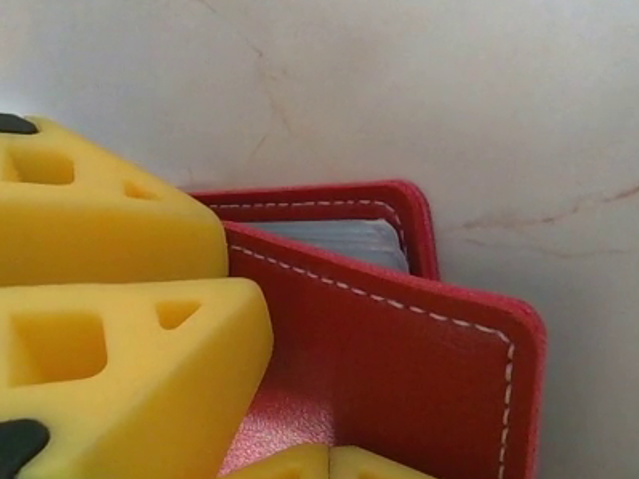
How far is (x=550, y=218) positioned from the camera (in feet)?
0.268

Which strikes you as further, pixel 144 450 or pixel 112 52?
pixel 112 52

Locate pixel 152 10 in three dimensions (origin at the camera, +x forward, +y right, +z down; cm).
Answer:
(12.0, -3.2, -4.3)

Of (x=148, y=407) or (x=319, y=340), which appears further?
(x=319, y=340)

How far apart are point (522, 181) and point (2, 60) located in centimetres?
13.9

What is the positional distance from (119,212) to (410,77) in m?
0.046

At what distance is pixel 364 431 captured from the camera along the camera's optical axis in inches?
3.68

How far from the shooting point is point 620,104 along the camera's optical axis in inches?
2.87

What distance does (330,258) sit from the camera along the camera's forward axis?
8.9cm

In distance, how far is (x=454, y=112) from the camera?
86mm

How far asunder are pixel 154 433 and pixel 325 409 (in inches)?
1.40

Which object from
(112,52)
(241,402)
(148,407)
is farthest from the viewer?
(112,52)

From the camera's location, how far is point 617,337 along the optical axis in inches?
3.15

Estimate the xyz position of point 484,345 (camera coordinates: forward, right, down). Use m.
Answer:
(0.076, 0.020, 0.013)

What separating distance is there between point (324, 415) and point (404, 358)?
0.022m

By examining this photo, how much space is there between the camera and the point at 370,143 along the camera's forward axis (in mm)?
96

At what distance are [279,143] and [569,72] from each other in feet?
0.162

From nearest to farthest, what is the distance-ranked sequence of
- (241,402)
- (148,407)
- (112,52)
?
(148,407)
(241,402)
(112,52)

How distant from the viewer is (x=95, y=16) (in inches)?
5.18

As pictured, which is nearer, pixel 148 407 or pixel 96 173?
pixel 148 407

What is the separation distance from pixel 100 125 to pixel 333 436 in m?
0.087

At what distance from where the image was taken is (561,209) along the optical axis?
80 millimetres

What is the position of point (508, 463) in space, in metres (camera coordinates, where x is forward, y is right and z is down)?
(0.078, 0.024, 0.028)
